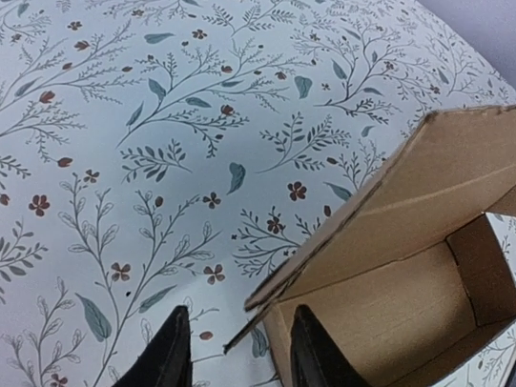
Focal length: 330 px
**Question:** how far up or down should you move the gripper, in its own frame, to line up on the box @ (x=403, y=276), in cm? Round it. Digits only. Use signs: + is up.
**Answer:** -9

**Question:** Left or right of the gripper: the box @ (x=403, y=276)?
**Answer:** right

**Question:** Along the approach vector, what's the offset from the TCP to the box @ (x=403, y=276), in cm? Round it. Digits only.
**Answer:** 10

